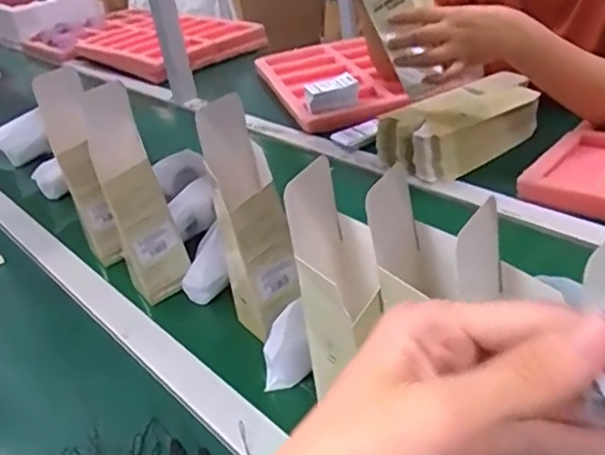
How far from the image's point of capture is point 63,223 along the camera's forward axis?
1.074 meters

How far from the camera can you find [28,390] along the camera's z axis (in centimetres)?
68.9

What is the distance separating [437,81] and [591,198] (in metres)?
0.264

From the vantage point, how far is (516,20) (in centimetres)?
85.1

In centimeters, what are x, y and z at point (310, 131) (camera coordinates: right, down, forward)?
(1.5, -17.8, 115.5)

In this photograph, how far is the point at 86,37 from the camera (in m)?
2.292

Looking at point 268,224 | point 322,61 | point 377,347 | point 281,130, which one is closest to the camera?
point 377,347

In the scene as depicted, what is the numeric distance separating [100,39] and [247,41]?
2.704 ft

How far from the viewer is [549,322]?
19.8 centimetres

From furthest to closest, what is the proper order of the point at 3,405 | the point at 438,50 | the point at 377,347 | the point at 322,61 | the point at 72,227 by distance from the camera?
the point at 322,61, the point at 72,227, the point at 438,50, the point at 3,405, the point at 377,347

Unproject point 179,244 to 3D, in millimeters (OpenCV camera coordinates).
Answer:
(-143, 20, 723)

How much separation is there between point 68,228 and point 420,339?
97.6 centimetres

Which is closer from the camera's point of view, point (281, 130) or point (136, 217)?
point (136, 217)

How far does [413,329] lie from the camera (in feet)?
0.693

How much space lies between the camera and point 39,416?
703 mm

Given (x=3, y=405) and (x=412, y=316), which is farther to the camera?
(x=3, y=405)

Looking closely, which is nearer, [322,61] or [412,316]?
[412,316]

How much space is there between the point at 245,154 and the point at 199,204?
25.4 centimetres

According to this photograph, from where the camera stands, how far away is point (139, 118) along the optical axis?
1657mm

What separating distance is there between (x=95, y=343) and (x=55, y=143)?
0.779 feet

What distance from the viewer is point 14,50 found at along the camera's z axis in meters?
2.565

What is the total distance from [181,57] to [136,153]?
0.768 metres

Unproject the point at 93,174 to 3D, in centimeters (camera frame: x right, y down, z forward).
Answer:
(-25.6, -6.4, 76.1)
